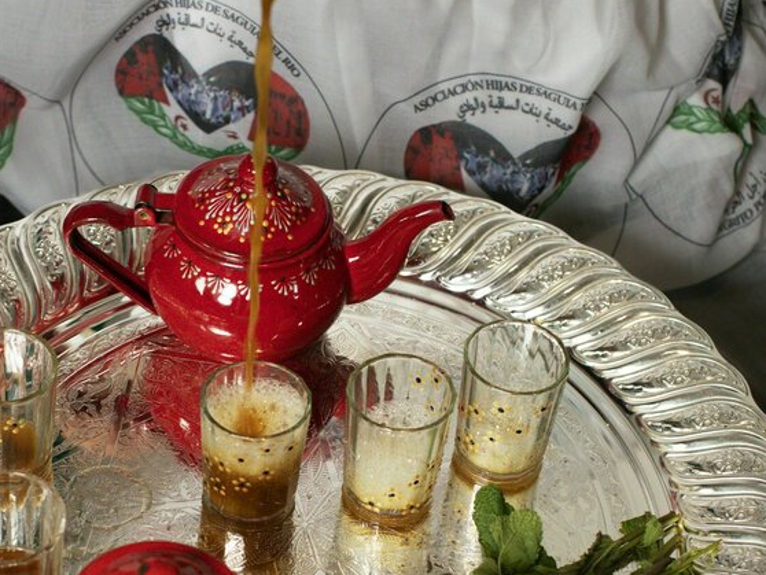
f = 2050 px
Before I go further, how long is the small red teapot seen at (x=223, y=257)? Round it. about 20 cm
What would you say the width of the gold-speckled tea glass seen at (x=394, y=438) is? Round it. about 5 cm
If you measured the gold-speckled tea glass seen at (x=394, y=438) with a tape, what would you get along its longest side? Round it. about 9 cm
